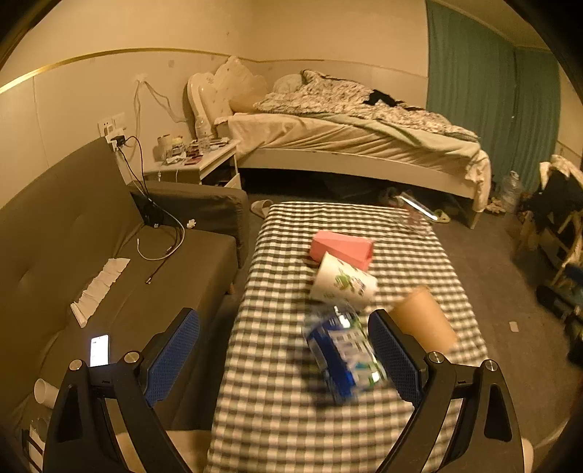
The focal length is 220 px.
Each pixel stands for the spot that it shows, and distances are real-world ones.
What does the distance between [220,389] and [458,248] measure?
1.53 m

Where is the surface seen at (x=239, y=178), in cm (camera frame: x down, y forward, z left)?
(-46.4, 140.4, 28.8)

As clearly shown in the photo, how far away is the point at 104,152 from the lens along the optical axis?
62.5 cm

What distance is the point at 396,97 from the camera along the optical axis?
1984 mm

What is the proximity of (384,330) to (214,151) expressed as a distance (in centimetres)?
121.3

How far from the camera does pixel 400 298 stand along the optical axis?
32.1cm

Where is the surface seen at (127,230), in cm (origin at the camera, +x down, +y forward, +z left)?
(-7.7, 77.9, 65.6)

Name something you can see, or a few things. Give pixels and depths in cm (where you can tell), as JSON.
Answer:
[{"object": "bed", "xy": [346, 146], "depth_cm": 122.7}, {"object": "blue-and-white plastic bottle", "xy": [346, 357], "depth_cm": 19.9}, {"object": "grey sofa", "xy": [109, 255], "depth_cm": 69.3}, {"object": "pink cup", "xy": [342, 247], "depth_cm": 33.6}, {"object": "lit phone", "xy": [99, 350]}, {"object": "checked tablecloth", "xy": [277, 408], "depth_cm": 21.1}]

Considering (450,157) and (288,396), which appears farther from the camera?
(450,157)

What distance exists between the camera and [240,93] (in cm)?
157.8

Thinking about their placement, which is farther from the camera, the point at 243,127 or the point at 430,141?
the point at 243,127

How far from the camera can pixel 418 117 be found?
3.810ft

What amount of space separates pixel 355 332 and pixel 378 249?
0.24 metres

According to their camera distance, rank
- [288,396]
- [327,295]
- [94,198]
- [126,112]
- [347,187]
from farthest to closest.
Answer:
[347,187] → [126,112] → [94,198] → [327,295] → [288,396]

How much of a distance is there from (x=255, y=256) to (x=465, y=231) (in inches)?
65.88

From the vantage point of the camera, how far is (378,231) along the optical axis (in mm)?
453

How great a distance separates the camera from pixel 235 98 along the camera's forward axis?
1.45 metres

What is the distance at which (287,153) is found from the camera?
1.32 metres
